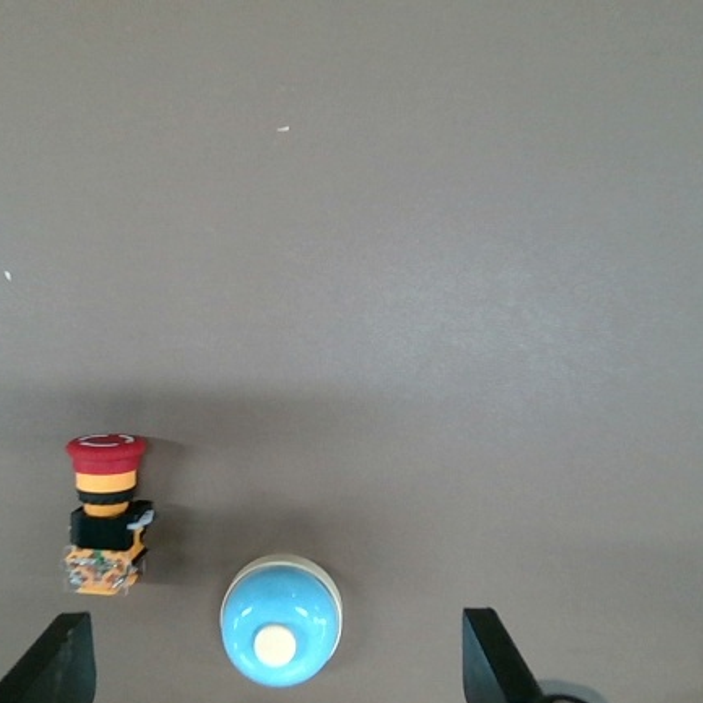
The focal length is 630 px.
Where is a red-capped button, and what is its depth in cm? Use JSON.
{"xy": [111, 453], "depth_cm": 30.5}
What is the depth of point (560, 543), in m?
0.326
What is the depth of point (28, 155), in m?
0.332
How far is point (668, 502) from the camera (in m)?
0.322
